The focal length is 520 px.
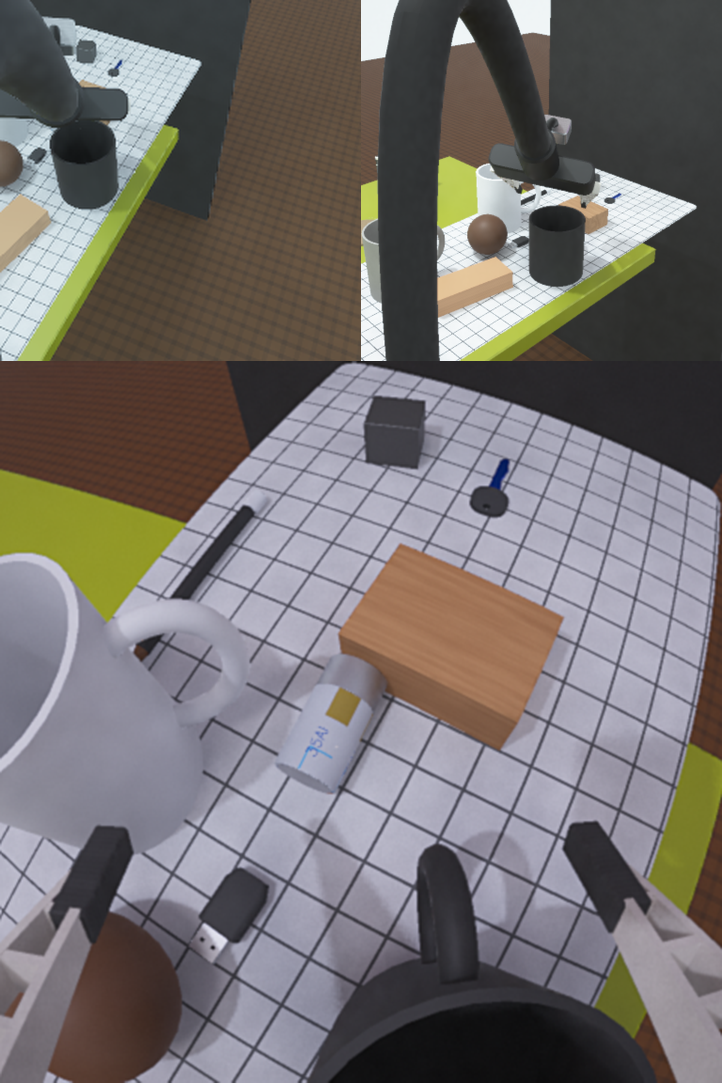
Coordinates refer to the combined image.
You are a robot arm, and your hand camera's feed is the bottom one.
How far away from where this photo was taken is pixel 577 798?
0.665 feet

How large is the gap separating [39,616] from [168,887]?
0.119 meters

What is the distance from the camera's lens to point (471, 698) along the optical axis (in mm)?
185

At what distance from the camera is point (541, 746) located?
21.1 cm

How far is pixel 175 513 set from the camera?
1251 millimetres

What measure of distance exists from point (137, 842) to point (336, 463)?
0.231 meters

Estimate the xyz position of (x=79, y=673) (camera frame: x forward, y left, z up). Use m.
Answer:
(0.118, 0.071, 0.013)

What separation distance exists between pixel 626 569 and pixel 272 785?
0.692ft

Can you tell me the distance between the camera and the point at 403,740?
0.705 ft

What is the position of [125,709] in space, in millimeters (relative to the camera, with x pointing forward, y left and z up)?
(144, 70, 4)

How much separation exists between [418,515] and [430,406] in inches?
4.19

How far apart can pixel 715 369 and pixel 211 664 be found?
0.467 metres

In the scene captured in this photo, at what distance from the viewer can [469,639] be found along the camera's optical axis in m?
0.193

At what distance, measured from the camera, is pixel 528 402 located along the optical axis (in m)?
0.437

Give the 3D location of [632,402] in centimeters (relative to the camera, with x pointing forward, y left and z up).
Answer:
(37.5, -25.8, 29.5)

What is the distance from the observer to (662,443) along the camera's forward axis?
0.395m

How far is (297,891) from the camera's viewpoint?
19.4cm
